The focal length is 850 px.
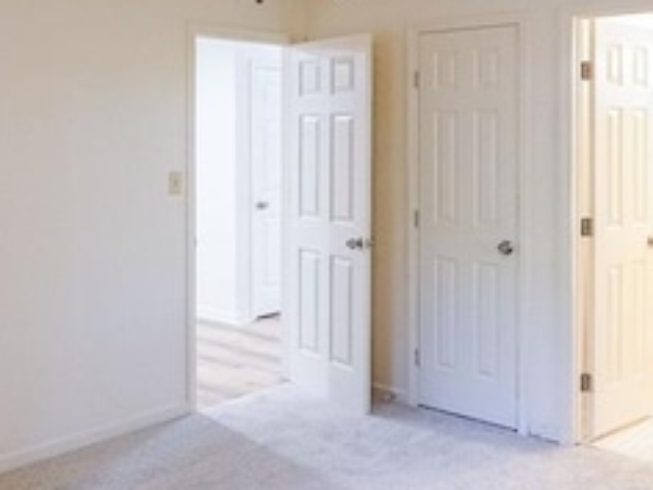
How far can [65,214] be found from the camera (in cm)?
389

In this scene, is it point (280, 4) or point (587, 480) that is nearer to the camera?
point (587, 480)

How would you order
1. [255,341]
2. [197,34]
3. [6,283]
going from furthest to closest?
[255,341]
[197,34]
[6,283]

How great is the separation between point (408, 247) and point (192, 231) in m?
1.21

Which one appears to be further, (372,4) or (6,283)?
(372,4)

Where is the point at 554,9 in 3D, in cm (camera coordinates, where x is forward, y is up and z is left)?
(410, 113, -107)

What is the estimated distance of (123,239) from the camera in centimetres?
418

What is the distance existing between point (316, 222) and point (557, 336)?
55.4 inches

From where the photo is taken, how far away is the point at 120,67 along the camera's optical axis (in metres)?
4.05

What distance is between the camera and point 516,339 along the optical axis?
4.46 meters

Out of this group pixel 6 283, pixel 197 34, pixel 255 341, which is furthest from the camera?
pixel 255 341

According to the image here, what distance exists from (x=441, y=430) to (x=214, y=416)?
1164 mm

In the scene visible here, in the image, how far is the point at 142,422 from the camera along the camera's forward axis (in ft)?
14.3

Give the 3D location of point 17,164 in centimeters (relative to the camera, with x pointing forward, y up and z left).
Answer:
(367, 36, 139)

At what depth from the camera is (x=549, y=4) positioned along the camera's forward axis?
13.5 feet

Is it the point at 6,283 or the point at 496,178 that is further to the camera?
the point at 496,178

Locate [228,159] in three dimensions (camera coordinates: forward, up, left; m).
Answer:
(6.87, 0.71, 0.82)

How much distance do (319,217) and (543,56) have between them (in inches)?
58.8

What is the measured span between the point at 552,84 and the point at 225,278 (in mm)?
3466

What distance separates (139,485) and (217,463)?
403 mm

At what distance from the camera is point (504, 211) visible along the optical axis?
4406 mm

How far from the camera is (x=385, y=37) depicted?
15.5ft

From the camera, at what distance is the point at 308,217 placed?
4.95 m
